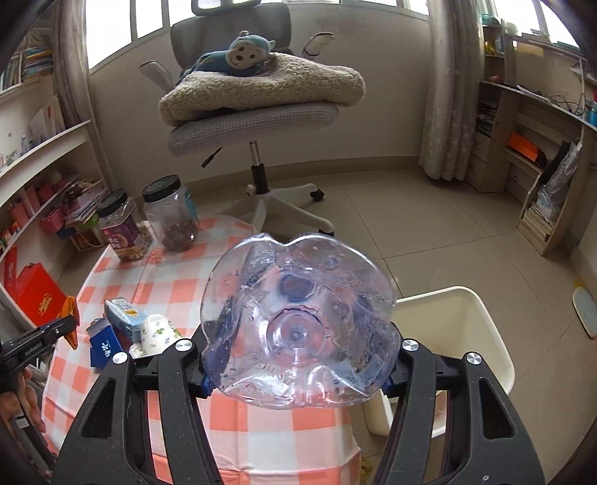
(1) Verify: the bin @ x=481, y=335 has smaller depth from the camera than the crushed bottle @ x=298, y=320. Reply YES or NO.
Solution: NO
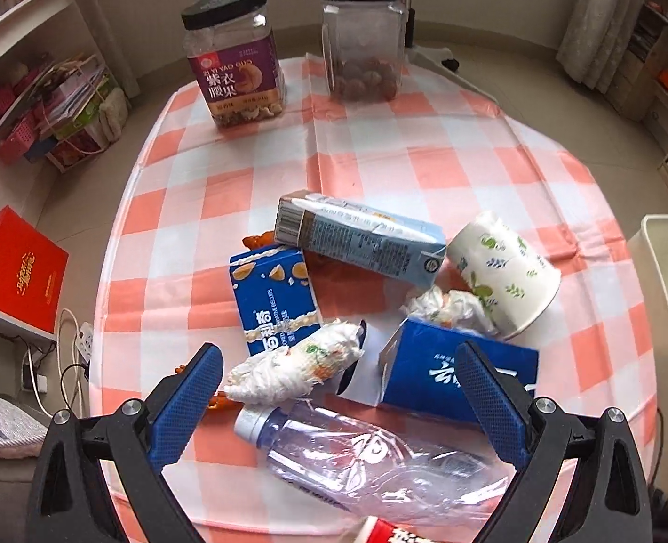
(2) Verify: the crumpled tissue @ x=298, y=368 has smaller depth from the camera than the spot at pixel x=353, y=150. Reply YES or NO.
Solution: YES
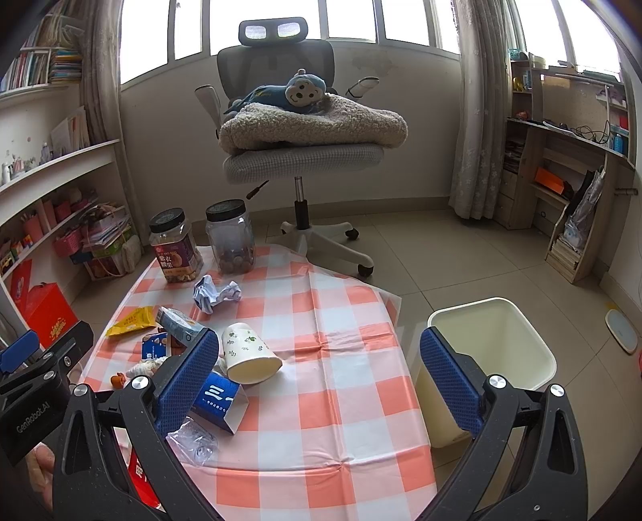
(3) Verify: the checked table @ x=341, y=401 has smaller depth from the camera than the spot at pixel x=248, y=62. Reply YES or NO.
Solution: YES
